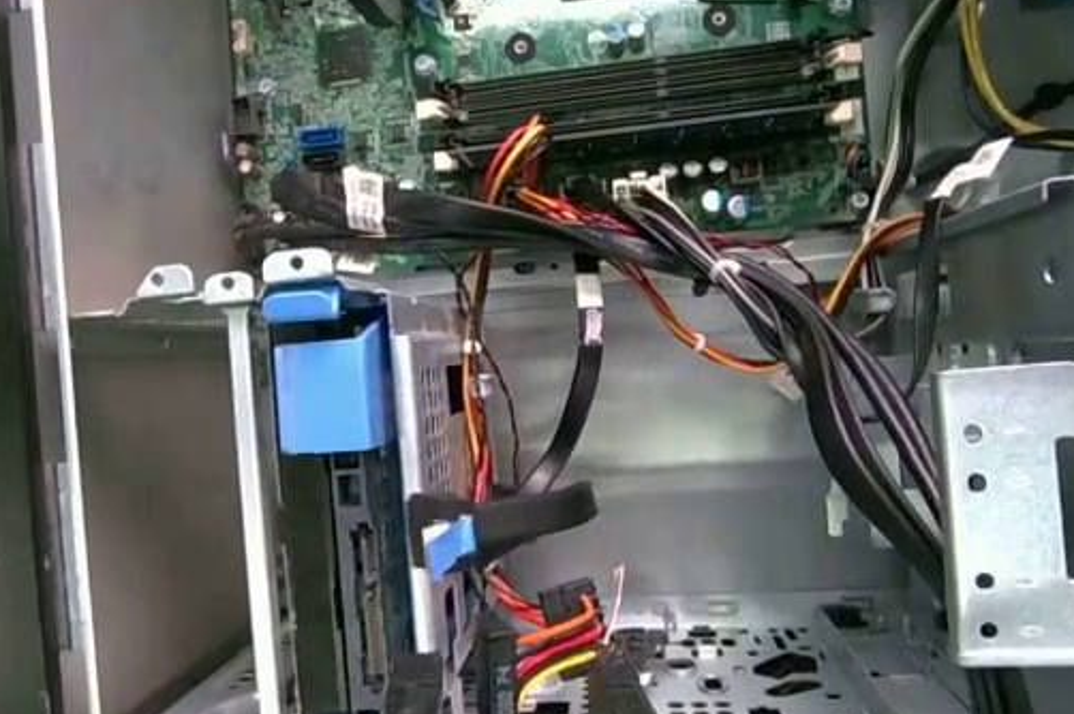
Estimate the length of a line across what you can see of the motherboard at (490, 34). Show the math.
Physical size ~ 24.2 cm
Edges: (234, 34), (863, 34)
Size in the image = 863 - 234 = 629 px
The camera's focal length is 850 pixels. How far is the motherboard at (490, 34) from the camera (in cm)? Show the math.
Depth = focal length * physical size / size in the image = 850 * 24.2 / 629 = 32.7 cm
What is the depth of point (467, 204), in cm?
25.9
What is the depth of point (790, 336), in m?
0.248
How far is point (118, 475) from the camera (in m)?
0.253
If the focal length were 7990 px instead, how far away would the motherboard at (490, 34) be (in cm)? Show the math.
Depth = focal length * physical size / size in the image = 7990 * 24.2 / 629 = 307.4 cm
